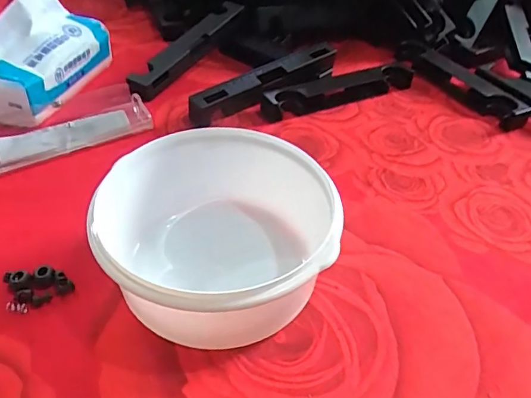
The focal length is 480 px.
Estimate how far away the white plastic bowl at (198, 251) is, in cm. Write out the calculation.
Endpoints: (86, 230), (343, 230)
Actual size ≈ 18.3 cm
Apparent size = 343 − 86 = 257 px
Depth = focal length × actual size / apparent size = 480 × 18.3 / 257 = 34.2 cm
